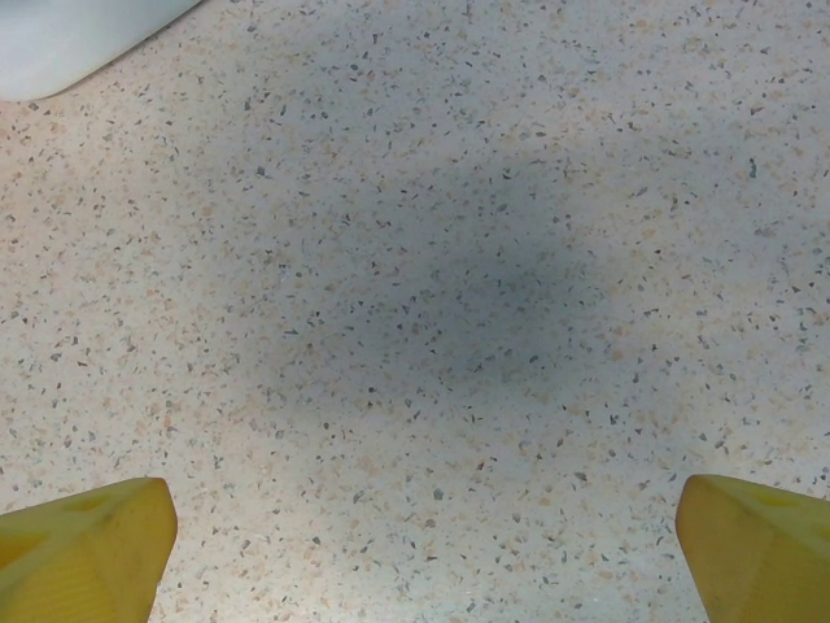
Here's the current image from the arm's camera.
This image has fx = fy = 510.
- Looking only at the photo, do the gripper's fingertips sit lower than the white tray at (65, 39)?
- Yes.
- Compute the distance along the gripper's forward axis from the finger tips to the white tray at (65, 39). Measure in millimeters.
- 152 mm.
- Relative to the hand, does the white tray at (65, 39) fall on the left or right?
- Left.
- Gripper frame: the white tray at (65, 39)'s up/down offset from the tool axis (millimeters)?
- 82 mm up.
